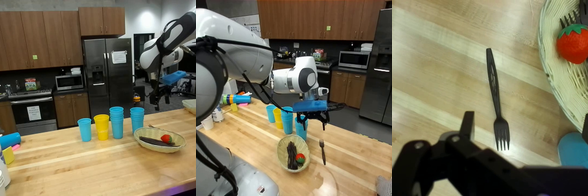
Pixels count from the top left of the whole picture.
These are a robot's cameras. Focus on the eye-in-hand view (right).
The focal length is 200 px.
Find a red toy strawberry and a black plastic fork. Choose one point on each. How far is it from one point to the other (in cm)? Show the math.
Red toy strawberry: at (576, 44), depth: about 24.4 cm
Black plastic fork: at (501, 126), depth: about 33.7 cm
Gap in the image plane: about 14.3 cm
Depth gap = 33.7 - 24.4 = 9.3 cm
Total distance = sqrt(gap in the image plane^2 + depth gap^2) = sqrt(14.3^2 + 9.3^2) = 17.1 cm
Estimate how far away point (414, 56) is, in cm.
33.8
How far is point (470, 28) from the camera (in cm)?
31.2
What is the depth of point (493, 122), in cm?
34.3
